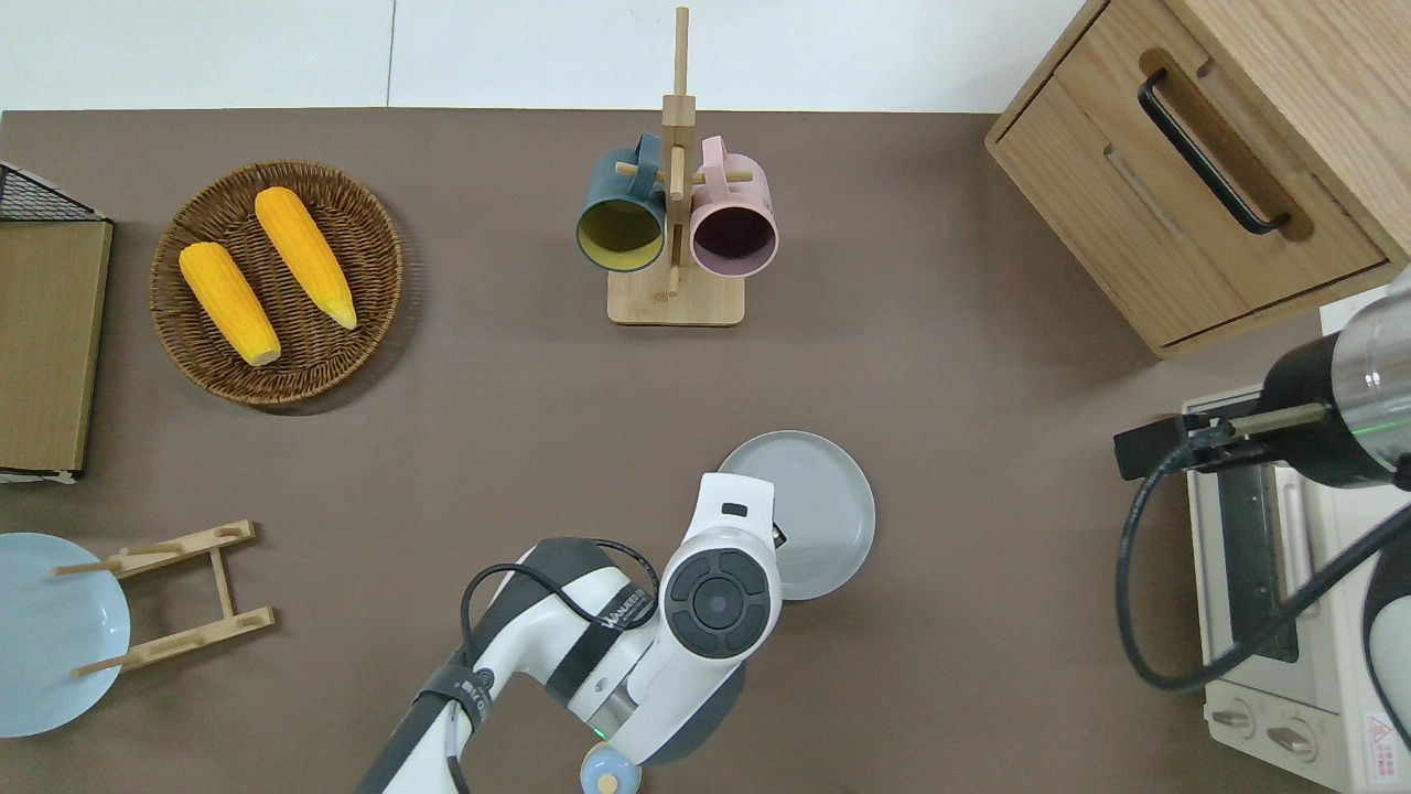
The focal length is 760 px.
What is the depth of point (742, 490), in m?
0.647
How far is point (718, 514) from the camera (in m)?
0.639
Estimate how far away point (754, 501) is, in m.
0.644
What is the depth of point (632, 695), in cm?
50.7
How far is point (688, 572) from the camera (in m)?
0.492
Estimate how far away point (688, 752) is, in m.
0.521
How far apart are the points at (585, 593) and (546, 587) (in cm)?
2.8
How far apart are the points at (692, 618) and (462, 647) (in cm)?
14.8
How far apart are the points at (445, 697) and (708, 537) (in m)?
0.189
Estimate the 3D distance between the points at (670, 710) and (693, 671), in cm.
3.7
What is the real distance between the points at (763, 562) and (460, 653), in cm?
20.2
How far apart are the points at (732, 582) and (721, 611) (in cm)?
1.9
